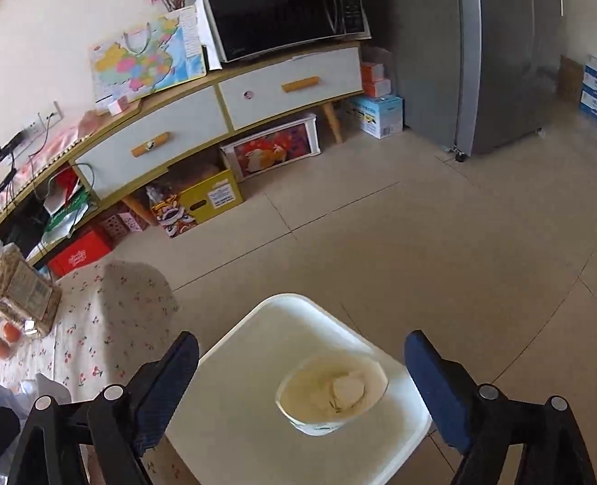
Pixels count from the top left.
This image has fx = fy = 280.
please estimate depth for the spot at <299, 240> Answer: approximately 74.8 centimeters
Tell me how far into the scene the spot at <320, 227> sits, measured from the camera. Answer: approximately 76.6 centimeters
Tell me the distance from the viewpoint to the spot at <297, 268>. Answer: approximately 68.8 centimeters
